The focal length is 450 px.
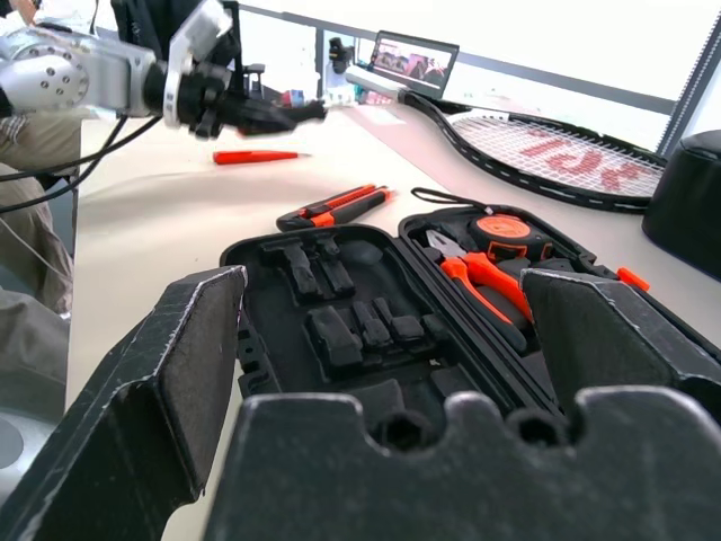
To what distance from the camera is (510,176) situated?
54.2 cm

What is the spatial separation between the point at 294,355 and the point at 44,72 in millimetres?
292

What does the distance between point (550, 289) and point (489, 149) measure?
602 mm

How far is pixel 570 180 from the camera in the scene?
22.21 inches

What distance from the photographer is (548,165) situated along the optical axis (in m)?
0.604

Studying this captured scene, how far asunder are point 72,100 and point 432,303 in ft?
1.089

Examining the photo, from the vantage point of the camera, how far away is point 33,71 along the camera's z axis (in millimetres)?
336

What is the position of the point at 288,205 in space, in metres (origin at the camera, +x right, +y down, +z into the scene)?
(-0.068, -0.064, 0.461)

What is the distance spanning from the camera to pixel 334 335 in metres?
0.275

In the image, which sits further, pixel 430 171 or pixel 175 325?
pixel 430 171

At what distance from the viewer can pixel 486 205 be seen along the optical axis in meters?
0.416

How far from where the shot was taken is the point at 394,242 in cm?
35.9

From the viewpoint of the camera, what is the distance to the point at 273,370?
250 mm

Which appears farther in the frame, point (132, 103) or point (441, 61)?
point (441, 61)

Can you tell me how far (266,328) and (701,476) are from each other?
0.901 feet

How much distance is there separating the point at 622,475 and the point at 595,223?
50.9 centimetres

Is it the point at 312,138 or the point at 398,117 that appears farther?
the point at 398,117

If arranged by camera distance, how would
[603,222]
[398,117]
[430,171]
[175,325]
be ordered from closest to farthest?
[175,325] < [603,222] < [430,171] < [398,117]

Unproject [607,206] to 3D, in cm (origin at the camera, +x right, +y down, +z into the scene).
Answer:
(28.9, -6.9, 50.8)

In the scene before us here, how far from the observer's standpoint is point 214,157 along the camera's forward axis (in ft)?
1.746

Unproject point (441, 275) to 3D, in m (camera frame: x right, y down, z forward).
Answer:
(0.063, 0.006, 0.325)

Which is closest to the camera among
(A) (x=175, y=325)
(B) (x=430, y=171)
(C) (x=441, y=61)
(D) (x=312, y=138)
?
(A) (x=175, y=325)

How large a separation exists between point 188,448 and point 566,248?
373mm
